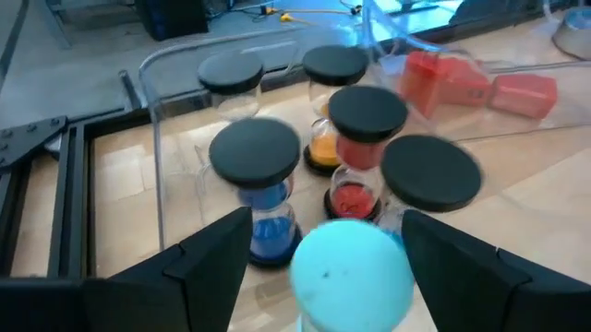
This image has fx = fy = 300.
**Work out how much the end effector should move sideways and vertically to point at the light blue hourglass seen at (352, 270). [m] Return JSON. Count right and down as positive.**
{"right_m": 0.010, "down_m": 0.017}

